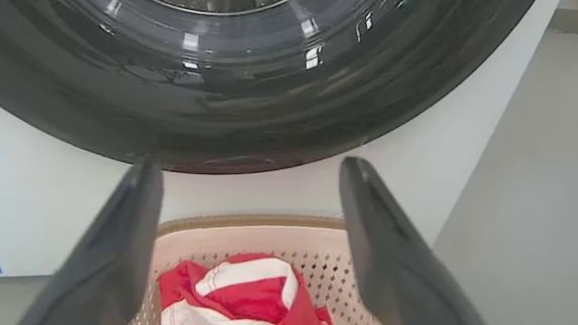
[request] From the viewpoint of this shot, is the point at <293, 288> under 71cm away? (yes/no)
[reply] yes
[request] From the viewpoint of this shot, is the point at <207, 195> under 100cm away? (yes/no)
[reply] yes
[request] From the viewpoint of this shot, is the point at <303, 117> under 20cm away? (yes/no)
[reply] no
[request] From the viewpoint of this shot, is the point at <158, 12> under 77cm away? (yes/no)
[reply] yes
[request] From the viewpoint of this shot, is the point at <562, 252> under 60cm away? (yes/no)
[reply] no
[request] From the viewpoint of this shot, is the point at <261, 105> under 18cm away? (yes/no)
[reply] no
